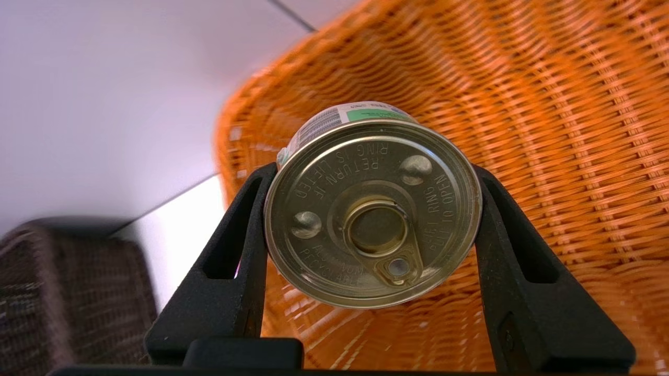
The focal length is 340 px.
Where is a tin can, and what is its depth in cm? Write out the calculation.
Location: (372, 204)
Edge pixels: (312, 296), (422, 126)
Size in pixels = √((422 − 312)² + (296 − 126)²) = 202 px
Real size ≈ 6.4 cm
Distance = focal length × real size ÷ size in pixels = 340 × 6.4 ÷ 202 = 10.8 cm
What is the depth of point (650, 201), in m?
0.172
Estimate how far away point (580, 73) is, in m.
0.189
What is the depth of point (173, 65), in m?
0.187
